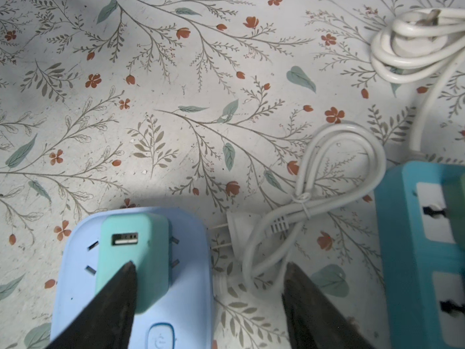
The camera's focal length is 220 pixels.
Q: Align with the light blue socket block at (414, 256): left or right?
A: right
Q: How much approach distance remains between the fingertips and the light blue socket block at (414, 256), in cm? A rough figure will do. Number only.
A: 3
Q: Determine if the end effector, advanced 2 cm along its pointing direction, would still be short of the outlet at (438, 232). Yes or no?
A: Yes
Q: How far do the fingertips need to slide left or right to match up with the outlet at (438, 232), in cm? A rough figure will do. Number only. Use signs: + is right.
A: 14
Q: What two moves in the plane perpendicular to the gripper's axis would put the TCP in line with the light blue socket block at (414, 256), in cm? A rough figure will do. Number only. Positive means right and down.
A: [12, 3]
